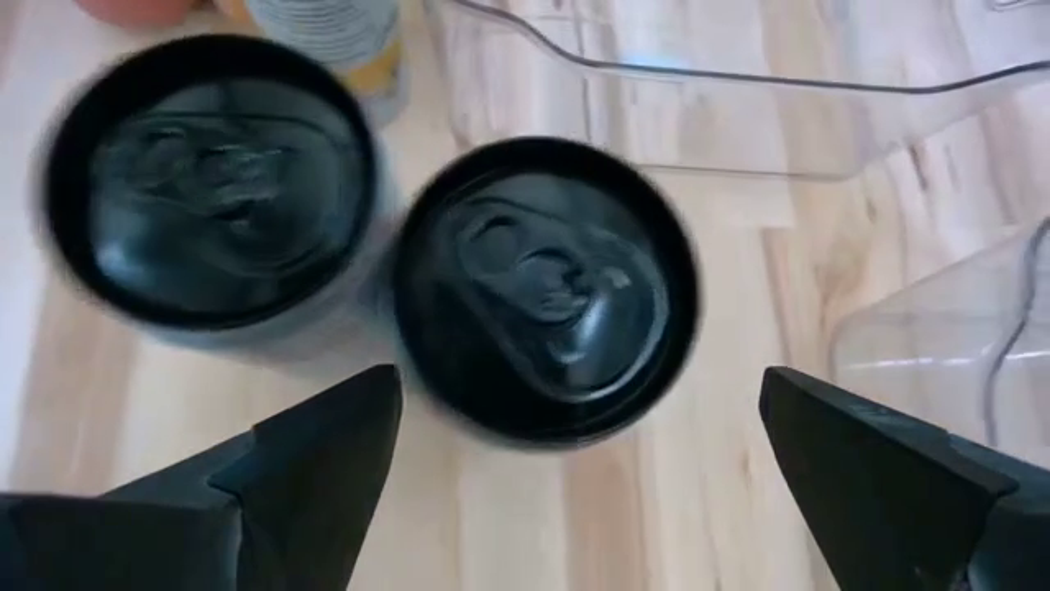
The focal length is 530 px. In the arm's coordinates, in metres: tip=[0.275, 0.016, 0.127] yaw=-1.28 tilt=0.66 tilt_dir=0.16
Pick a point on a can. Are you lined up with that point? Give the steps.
Can: pixel (345, 32)
Spot straight below the gripper: (525, 429)
Offset right in the image ≈ -0.074 m
Offset up in the image ≈ 0.134 m
Image right, in the arm's axes = (cos(yaw), sin(yaw)) = (cos(-1.28), sin(-1.28)) = (0.287, -0.958)
Image up, in the arm's axes = (-sin(yaw), cos(yaw)) = (0.958, 0.287)
Move = offset right × image right + offset up × image up = -0.074 × (0.287, -0.958) + 0.134 × (0.958, 0.287) = (0.107, 0.109) m
Goal = tip + move = (0.275, 0.016) + (0.107, 0.109) = (0.382, 0.125) m
Length of the move = √(0.107² + 0.109²) = 0.153 m
Lined up (within 0.02 m)? 0.153 ≥ 0.02, so no
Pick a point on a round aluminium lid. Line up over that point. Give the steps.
Round aluminium lid: pixel (209, 164)
Spot straight below the gripper: (525, 429)
Offset right in the image ≈ -0.073 m
Offset up in the image ≈ 0.039 m
Image right, in the arm's axes = (cos(yaw), sin(yaw)) = (cos(-1.28), sin(-1.28)) = (0.287, -0.958)
Image up, in the arm's axes = (-sin(yaw), cos(yaw)) = (0.958, 0.287)
Move = offset right × image right + offset up × image up = -0.073 × (0.287, -0.958) + 0.039 × (0.958, 0.287) = (0.016, 0.081) m
Goal = tip + move = (0.275, 0.016) + (0.016, 0.081) = (0.291, 0.097) m
Length of the move = √(0.016² + 0.081²) = 0.083 m
Already lined up (within 0.02 m)? 0.083 ≥ 0.02, so no
